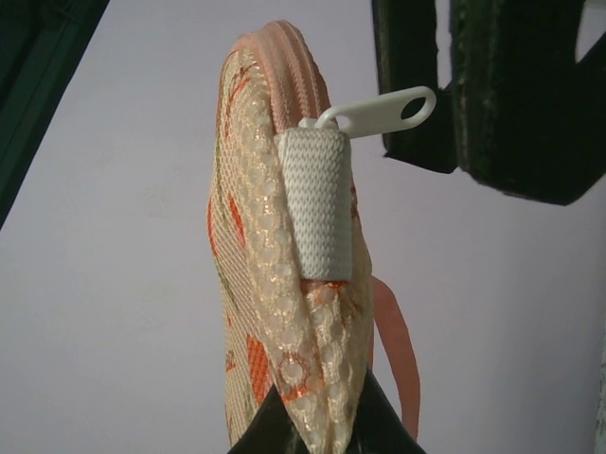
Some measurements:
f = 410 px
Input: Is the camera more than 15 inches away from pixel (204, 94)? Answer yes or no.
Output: yes
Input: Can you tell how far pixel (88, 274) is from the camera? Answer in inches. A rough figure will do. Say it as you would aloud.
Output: twenty-six inches
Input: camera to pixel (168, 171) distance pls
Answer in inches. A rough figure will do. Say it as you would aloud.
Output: twenty-seven inches
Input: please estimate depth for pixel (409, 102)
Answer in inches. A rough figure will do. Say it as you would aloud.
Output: three inches
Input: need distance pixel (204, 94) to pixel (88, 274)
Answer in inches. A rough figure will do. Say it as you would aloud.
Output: fourteen inches
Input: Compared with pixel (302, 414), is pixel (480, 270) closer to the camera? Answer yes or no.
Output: no
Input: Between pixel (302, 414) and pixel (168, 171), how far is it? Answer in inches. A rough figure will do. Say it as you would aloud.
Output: twenty-seven inches
